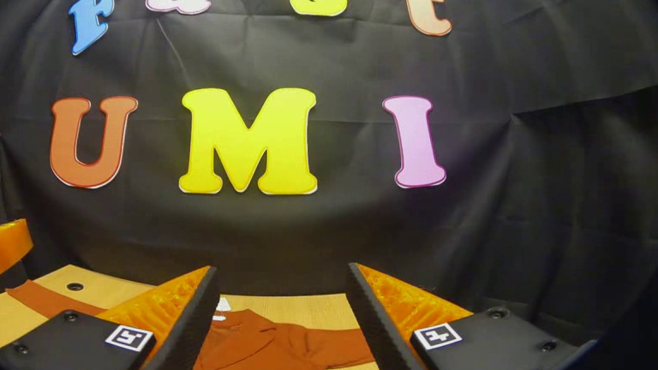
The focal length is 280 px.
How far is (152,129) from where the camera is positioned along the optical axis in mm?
597

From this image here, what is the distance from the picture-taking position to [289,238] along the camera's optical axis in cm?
69.5

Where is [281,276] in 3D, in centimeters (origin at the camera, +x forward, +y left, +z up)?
(72.2, 12.2, -29.2)

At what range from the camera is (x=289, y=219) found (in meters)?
0.69

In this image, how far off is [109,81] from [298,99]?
558 mm

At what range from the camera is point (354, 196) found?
2.368 ft

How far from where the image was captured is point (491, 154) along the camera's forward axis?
2.763 ft

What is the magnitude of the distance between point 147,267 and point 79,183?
1.130 ft

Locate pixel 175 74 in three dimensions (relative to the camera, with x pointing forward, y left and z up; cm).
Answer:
(60.2, 41.4, 33.4)

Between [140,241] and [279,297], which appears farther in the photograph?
[279,297]

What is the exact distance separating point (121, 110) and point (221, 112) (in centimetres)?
29.7

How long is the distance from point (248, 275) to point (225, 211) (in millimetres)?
218

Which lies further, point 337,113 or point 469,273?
point 469,273

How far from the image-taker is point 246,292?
714 millimetres

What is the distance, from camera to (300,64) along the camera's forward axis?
2.255ft

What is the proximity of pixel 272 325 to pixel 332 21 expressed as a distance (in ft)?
3.18

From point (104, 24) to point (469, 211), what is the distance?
1.36m

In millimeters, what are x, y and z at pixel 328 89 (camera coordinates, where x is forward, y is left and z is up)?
(708, -5, 294)

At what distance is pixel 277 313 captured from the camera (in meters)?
0.64

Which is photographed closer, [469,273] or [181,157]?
[181,157]

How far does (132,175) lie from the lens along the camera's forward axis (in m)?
0.59
